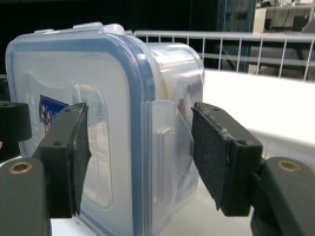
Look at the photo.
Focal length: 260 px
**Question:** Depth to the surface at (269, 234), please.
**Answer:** 0.069m

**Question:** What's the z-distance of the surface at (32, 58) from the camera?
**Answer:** 0.148m

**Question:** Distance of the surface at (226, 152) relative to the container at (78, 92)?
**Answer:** 0.070m

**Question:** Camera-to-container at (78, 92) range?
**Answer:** 0.114m

